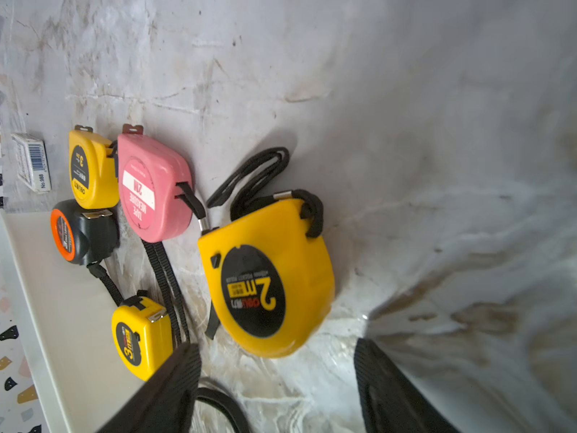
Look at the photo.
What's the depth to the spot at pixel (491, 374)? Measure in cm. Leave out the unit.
8.0
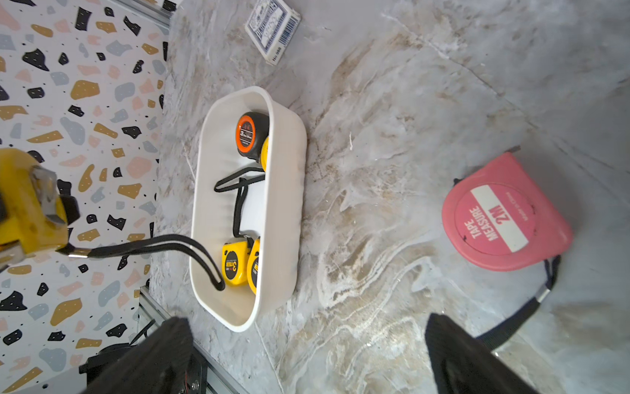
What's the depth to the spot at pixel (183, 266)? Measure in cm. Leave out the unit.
52.0
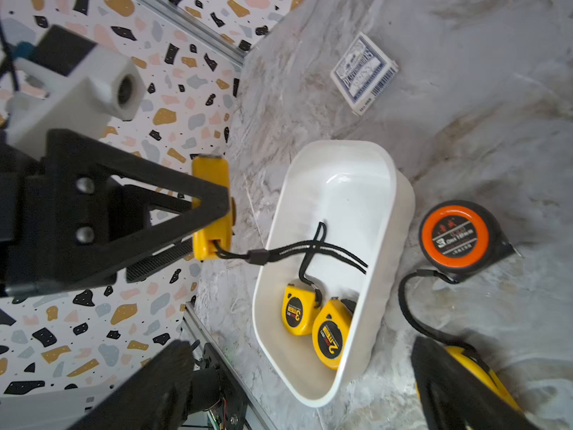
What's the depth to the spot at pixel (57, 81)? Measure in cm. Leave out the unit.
14.2
